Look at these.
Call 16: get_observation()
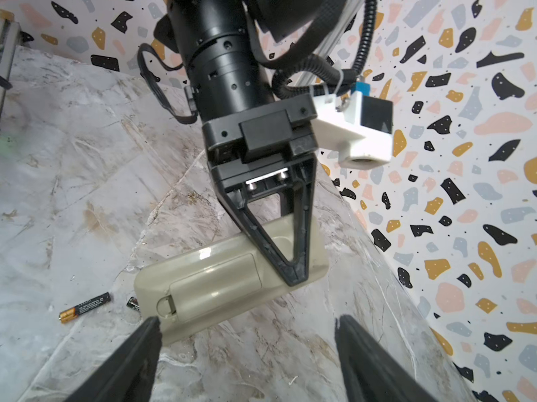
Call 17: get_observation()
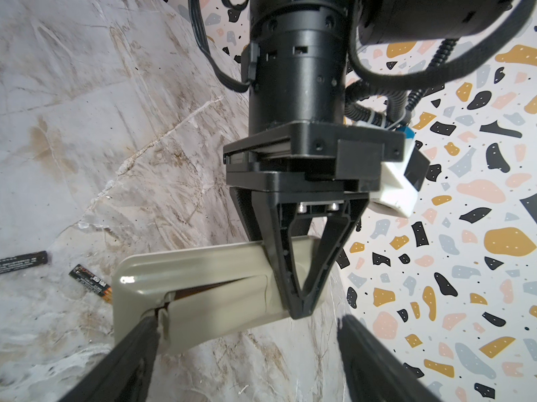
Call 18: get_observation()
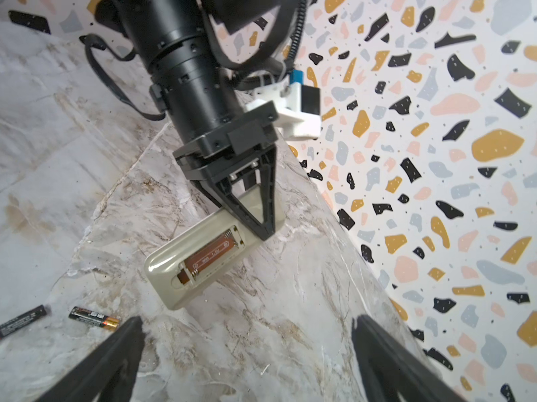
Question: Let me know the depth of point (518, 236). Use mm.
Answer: I'd estimate 464 millimeters.

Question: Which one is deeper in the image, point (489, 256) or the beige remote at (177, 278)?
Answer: Point (489, 256), by depth.

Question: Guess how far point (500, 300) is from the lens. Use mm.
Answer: I'd say 484 millimeters.

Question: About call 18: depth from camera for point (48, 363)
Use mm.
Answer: 178 millimeters from the camera.

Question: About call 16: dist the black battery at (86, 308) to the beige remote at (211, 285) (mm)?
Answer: I get 175 millimeters.

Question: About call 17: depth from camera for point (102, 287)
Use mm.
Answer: Estimated at 186 millimeters.

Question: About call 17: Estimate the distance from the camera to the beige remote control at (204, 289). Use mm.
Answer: The depth is 119 millimeters.

